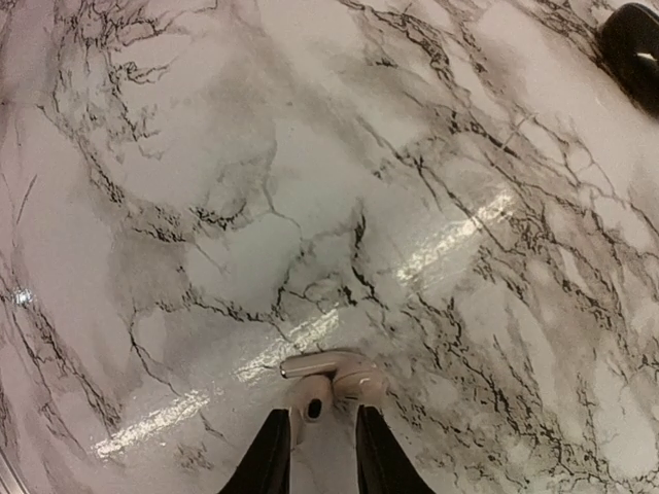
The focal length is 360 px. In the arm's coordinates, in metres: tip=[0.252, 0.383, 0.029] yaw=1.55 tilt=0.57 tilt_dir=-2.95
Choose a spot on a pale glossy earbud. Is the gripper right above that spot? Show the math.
Pale glossy earbud: pixel (357, 380)
Spot straight below the gripper: (331, 404)
Gap right in the picture ≈ 0.009 m
Gap up in the picture ≈ 0.009 m
Picture right, in the arm's axes = (cos(yaw), sin(yaw)) = (cos(1.55), sin(1.55)) = (0.021, 1.000)
Picture up, in the arm's axes = (-sin(yaw), cos(yaw)) = (-1.000, 0.021)
Move = gap right × picture right + gap up × picture up = 0.009 × (0.021, 1.000) + 0.009 × (-1.000, 0.021) = (-0.009, 0.009) m
Target = tip + move = (0.252, 0.383) + (-0.009, 0.009) = (0.243, 0.392) m
Length of the move = √((-0.009)² + 0.009²) = 0.013 m
Lined up (within 0.02 m)? 0.013 < 0.02, so yes
